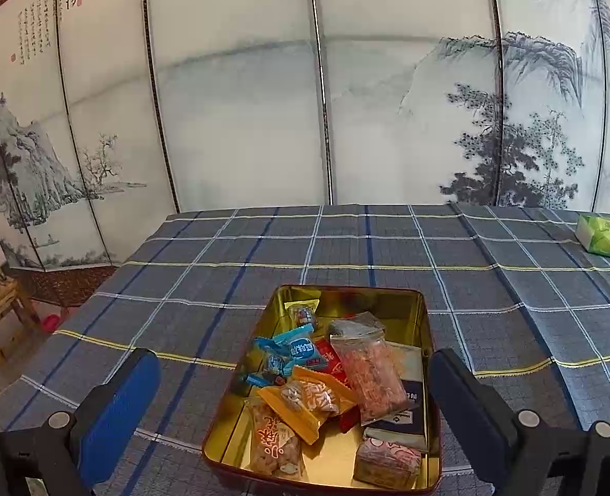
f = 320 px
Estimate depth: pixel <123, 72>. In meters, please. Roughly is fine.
0.79
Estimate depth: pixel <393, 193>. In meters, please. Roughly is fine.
0.87
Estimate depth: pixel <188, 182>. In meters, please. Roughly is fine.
0.94
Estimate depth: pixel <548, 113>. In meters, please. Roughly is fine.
0.68
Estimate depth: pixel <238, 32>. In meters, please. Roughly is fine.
0.71
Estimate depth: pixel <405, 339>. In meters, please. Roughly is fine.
0.35
